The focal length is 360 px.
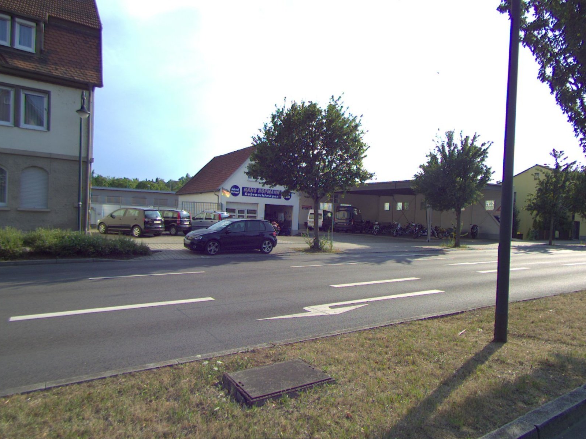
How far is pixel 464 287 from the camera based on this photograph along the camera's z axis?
849 cm

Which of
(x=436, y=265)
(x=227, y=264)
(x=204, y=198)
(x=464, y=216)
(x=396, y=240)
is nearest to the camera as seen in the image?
(x=227, y=264)

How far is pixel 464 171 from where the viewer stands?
77.8 ft

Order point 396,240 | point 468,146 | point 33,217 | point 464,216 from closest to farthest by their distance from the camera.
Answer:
1. point 33,217
2. point 468,146
3. point 396,240
4. point 464,216

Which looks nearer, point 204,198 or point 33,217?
point 33,217

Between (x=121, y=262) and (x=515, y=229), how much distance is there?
41819 mm

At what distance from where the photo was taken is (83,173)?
14.9 m

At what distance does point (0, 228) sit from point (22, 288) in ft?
19.0

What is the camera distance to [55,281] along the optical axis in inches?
316

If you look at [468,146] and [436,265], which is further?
[468,146]

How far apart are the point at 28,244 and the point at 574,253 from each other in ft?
83.0

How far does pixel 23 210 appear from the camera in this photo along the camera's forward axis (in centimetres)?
1378

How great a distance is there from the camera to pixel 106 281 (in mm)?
8107

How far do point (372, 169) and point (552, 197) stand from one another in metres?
22.1

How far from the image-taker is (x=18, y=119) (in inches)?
539

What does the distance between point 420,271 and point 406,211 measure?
38376mm

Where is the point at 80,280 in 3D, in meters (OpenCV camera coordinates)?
(-4.96, 1.37, 8.19)

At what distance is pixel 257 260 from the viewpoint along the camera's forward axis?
13.1 metres

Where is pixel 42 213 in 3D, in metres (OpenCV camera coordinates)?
(-10.11, -0.22, 14.15)

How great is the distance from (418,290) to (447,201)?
62.3 ft

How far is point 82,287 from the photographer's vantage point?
758 centimetres

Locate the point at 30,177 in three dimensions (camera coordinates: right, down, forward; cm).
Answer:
(-1048, -163, 1403)

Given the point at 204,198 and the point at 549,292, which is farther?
the point at 204,198
